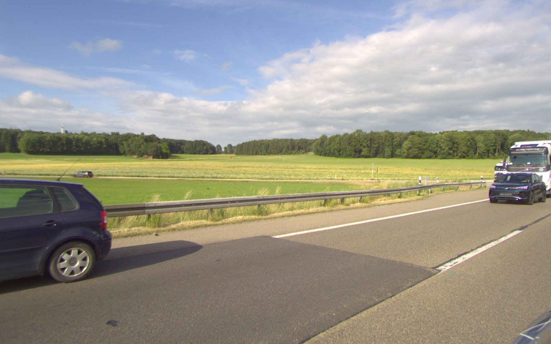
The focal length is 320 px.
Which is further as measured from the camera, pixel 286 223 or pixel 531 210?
pixel 531 210

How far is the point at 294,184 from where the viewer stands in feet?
190

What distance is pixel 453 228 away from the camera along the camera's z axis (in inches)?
358

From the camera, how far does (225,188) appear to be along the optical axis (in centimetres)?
4765

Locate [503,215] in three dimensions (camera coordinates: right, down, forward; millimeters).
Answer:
(8359, 1540, 12042)

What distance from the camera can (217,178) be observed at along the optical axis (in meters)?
68.3

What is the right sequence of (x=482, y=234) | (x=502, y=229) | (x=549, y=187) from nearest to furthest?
1. (x=482, y=234)
2. (x=502, y=229)
3. (x=549, y=187)

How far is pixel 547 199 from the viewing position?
18.6m

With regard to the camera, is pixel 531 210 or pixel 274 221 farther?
pixel 531 210

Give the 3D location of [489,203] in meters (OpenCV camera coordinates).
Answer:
(11.17, 1.56, 17.15)

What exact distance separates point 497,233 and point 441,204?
8.81 meters

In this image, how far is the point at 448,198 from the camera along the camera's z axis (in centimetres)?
2016

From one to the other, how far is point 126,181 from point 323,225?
208ft

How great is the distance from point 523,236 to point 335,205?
750cm

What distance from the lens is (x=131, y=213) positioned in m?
8.45

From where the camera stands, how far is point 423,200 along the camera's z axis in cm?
1897

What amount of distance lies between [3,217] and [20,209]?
0.22 m

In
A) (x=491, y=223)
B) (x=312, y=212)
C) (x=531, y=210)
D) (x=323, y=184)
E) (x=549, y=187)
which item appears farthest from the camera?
(x=323, y=184)

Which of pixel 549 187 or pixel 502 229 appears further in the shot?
pixel 549 187

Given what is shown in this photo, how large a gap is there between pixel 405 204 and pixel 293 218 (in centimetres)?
754

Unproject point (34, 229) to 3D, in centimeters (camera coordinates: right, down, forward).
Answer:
(-316, 73, 419)

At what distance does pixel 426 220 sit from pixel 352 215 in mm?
2468

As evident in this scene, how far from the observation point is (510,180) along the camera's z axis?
711 inches
